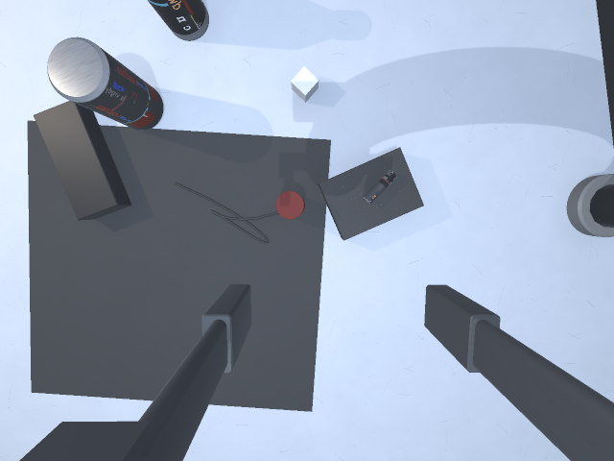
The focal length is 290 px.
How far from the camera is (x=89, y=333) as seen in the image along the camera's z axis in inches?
17.76

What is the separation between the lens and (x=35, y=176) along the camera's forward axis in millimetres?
432

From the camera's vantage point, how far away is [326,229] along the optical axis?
43.5cm

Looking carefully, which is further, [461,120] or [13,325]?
[13,325]

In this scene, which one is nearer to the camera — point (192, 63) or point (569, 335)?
point (192, 63)

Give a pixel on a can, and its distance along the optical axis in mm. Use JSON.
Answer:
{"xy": [103, 84], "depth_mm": 304}

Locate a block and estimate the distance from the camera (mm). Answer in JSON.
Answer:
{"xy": [82, 160], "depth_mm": 396}

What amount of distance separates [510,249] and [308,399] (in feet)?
1.27

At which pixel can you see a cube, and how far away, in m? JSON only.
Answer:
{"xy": [304, 84], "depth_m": 0.392}

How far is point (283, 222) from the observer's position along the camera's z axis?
0.43 meters

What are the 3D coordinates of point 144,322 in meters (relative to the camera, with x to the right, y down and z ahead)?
(-0.253, 0.142, 0.449)

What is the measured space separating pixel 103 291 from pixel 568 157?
726 mm

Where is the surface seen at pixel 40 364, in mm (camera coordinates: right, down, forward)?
(-421, 211, 456)

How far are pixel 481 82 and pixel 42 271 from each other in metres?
0.71

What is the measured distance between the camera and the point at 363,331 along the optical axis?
1.466 ft

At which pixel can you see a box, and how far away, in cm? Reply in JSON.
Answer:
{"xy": [359, 183], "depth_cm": 39.7}

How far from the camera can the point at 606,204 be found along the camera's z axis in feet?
1.26

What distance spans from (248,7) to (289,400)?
58.9cm

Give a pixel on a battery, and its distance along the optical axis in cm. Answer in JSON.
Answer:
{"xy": [380, 186], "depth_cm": 38.3}

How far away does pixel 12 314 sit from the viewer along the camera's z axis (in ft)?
1.48

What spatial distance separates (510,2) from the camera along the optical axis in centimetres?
40.6

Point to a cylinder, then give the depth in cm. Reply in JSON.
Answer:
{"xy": [290, 205], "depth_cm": 36.8}
